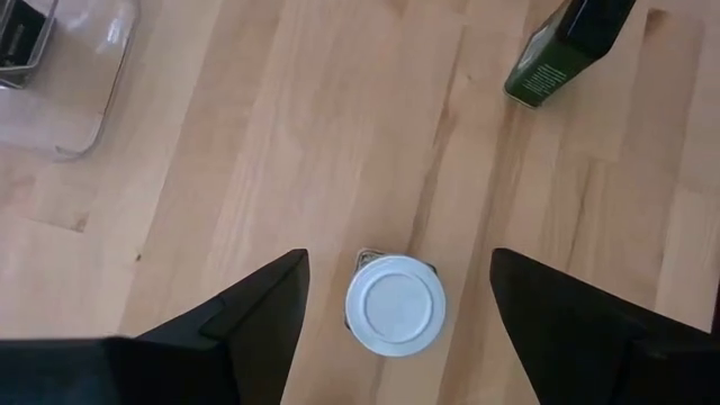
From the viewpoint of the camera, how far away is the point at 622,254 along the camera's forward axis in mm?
272

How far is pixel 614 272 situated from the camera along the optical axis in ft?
0.89

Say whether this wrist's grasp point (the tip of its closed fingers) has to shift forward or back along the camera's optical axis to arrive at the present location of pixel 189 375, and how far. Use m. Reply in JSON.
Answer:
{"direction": "back", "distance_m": 0.060}

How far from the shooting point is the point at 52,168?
0.885 feet

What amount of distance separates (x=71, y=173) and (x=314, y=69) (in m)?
0.20

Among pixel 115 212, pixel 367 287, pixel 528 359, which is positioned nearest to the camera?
pixel 528 359

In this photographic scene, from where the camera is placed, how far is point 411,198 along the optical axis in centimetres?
27.3

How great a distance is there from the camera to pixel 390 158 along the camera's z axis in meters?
0.28

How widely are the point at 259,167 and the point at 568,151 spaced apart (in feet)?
0.78

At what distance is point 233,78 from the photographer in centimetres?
28.0

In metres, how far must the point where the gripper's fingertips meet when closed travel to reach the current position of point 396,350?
0.07

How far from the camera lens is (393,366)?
0.26 metres

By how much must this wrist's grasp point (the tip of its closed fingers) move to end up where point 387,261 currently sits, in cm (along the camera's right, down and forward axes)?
(0.1, 0.6, 5.3)

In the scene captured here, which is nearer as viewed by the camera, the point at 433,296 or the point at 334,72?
the point at 433,296

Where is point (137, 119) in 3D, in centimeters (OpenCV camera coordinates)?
(-17.1, -6.6, 27.5)

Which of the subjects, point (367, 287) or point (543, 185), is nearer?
point (367, 287)

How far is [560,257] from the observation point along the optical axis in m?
0.27

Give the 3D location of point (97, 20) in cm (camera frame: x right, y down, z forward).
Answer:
(-20.8, -14.5, 28.2)

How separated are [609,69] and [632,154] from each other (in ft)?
0.23

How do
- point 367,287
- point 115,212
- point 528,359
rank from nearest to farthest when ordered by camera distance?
point 528,359, point 367,287, point 115,212

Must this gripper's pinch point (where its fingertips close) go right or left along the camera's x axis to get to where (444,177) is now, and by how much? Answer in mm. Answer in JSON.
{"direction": "right", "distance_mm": 52}

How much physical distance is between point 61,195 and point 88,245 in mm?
44

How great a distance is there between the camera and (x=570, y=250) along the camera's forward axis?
0.892 feet

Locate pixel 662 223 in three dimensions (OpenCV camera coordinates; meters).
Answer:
(0.228, 0.013, 0.275)

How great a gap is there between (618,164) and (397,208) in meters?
0.17

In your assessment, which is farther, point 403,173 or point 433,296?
point 403,173

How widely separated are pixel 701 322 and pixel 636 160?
12.9 cm
